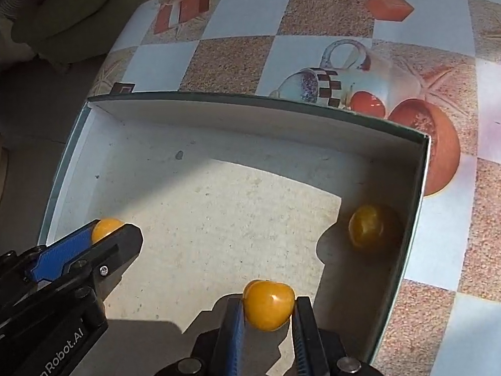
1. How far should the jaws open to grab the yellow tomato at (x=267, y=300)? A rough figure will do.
Something like 2 cm.
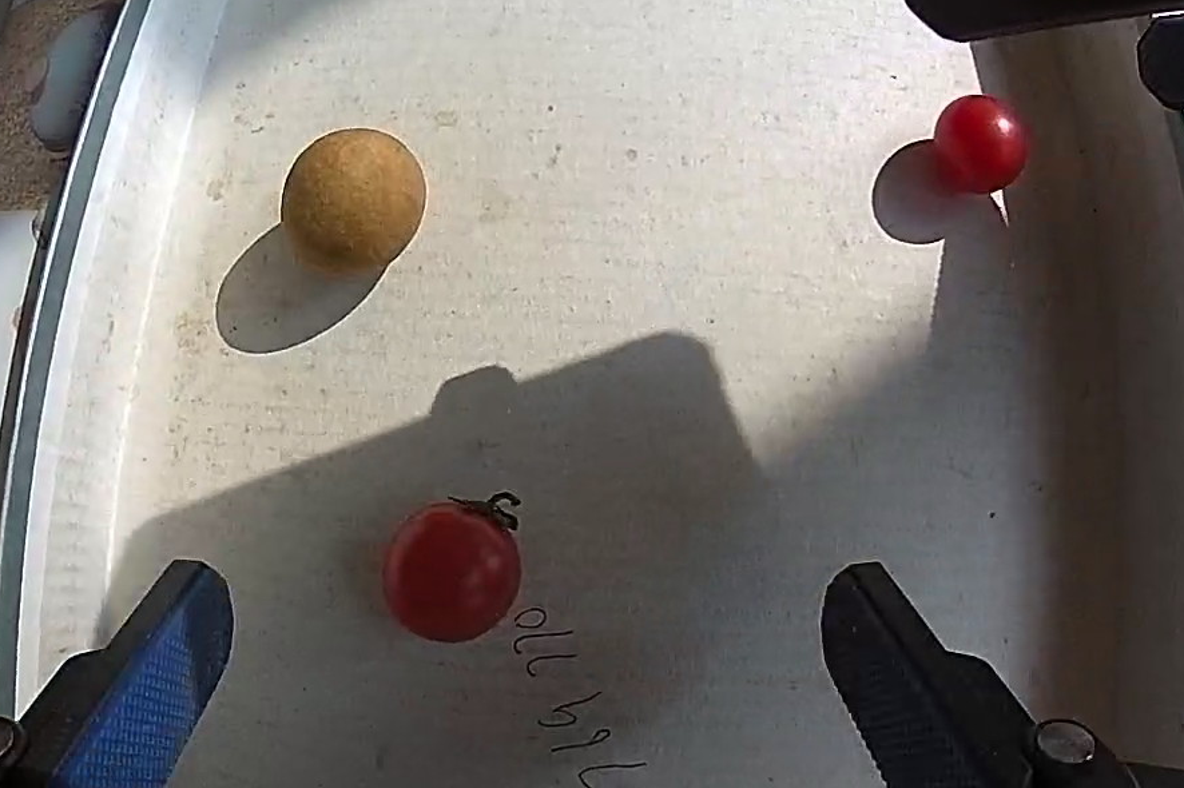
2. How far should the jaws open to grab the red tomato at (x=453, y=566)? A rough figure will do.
Something like 2 cm.
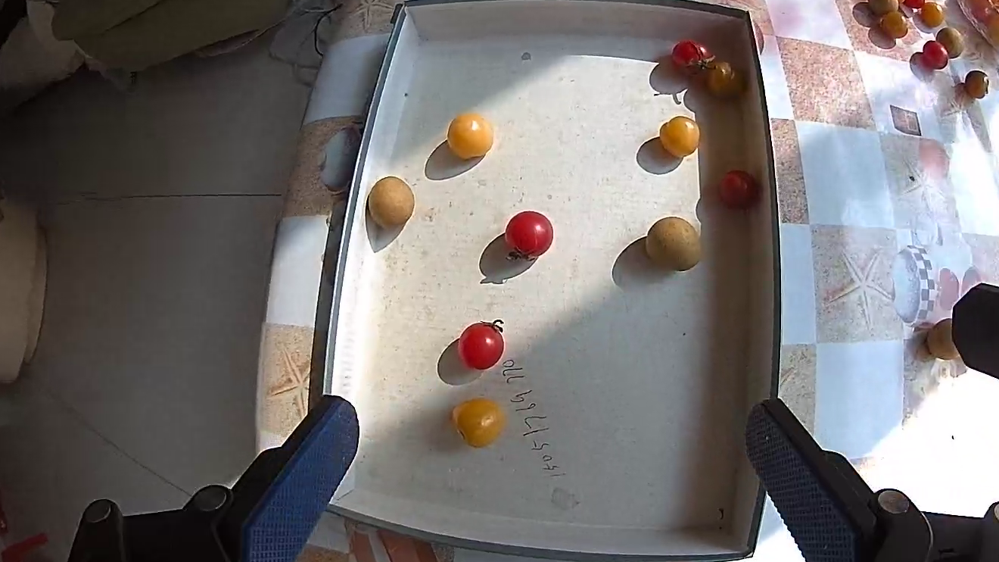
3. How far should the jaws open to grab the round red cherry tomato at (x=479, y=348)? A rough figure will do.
Something like 2 cm.
